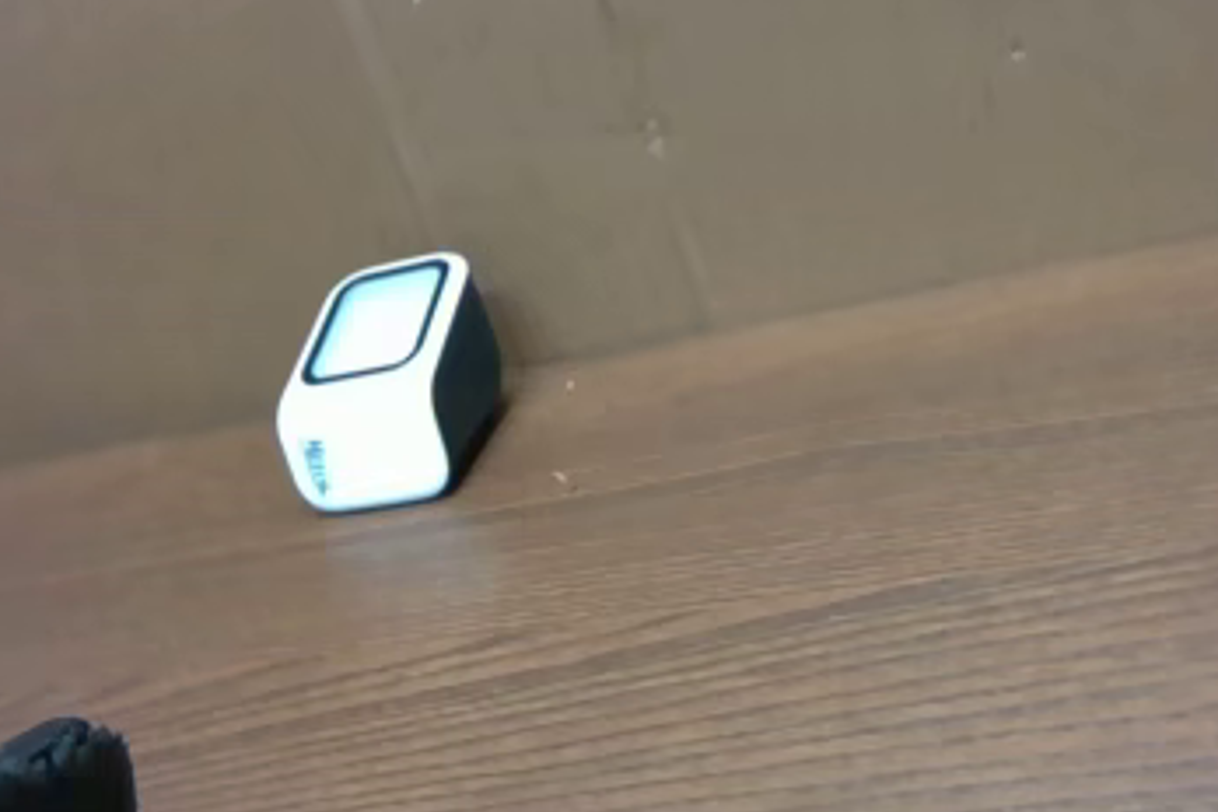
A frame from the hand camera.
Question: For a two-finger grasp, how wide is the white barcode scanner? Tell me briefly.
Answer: 11.7 cm or so.

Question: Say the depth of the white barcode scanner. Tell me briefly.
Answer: 55.5 cm, roughly.

